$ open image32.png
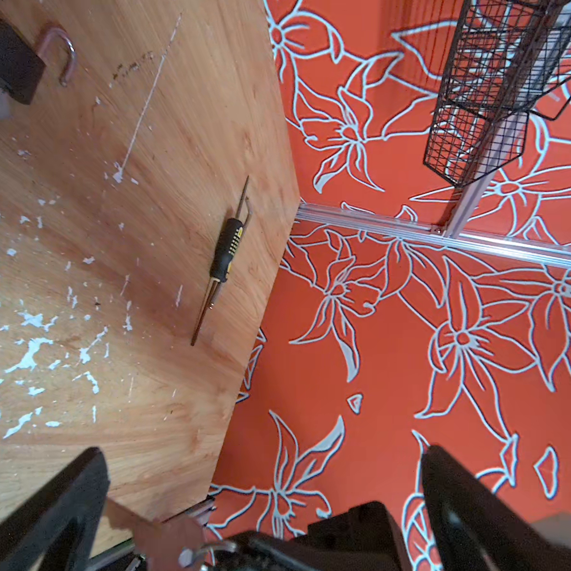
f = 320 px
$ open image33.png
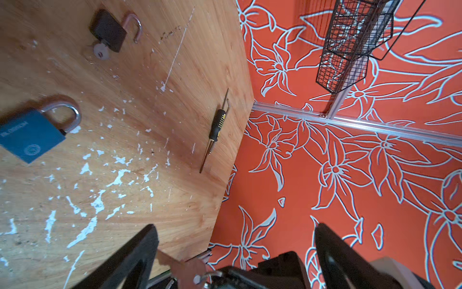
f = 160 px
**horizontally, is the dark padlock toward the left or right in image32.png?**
left

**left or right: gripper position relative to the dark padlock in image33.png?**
right

